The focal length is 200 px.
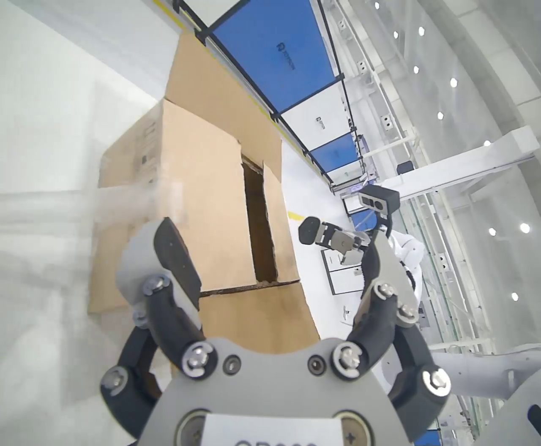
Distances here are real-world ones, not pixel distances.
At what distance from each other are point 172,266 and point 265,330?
23.1 cm

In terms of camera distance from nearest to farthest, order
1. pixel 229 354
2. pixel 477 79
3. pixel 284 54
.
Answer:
pixel 229 354
pixel 284 54
pixel 477 79

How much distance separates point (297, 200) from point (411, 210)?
4665 millimetres

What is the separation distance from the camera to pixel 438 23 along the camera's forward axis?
148.30 inches

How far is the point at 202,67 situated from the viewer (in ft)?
0.957

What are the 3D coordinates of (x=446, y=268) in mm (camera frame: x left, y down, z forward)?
(-4717, 1255, 5338)

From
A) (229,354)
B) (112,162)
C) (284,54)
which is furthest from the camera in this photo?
(284,54)

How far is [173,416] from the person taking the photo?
0.157 feet

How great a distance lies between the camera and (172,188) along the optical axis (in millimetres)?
216

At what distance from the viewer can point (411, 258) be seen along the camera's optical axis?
0.408 metres

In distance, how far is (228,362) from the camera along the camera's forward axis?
61 mm

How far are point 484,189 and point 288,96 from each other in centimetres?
523.8

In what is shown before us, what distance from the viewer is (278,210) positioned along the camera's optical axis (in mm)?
444

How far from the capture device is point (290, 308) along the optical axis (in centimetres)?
35.0

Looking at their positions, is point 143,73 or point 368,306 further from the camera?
point 143,73

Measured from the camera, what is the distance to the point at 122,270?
80 mm

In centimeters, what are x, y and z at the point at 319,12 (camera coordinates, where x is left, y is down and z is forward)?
(-44.7, -211.2, 187.2)

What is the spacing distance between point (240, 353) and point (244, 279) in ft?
0.686

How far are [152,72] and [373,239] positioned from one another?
1.784 metres

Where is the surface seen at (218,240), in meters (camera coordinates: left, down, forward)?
(0.069, 0.021, 0.251)

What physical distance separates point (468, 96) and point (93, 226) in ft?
20.607

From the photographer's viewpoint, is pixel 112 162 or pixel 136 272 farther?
pixel 112 162

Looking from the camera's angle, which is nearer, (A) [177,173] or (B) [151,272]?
(B) [151,272]
